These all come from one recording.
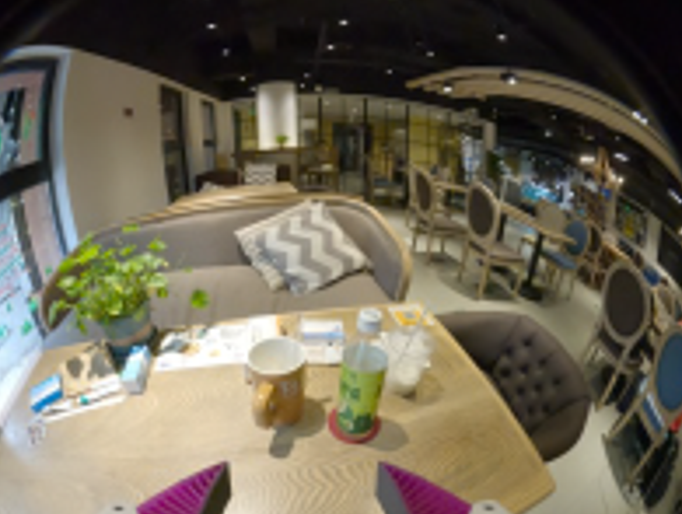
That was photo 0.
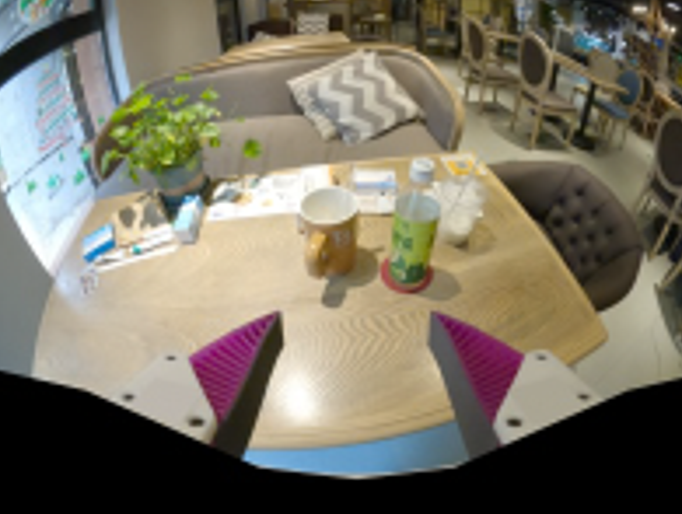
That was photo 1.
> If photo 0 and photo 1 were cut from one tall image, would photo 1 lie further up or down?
Down.
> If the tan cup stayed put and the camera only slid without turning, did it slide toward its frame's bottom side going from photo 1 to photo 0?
No.
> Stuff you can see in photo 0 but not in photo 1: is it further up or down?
Up.
